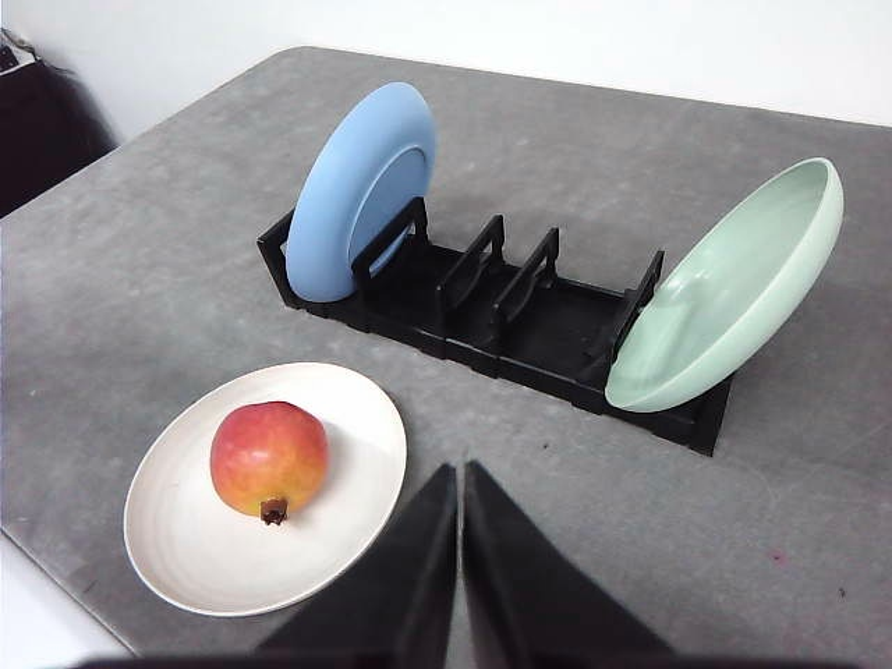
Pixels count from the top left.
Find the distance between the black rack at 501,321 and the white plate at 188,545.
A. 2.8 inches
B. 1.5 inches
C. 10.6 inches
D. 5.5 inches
C.

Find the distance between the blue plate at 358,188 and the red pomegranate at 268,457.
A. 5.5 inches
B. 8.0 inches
B.

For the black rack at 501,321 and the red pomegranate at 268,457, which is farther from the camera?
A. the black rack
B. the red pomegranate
A.

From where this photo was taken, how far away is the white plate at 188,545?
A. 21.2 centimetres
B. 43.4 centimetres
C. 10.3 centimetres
B.

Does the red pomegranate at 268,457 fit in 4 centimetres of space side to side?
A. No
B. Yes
A.

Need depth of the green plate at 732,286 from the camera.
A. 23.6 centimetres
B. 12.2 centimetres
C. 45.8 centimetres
C.

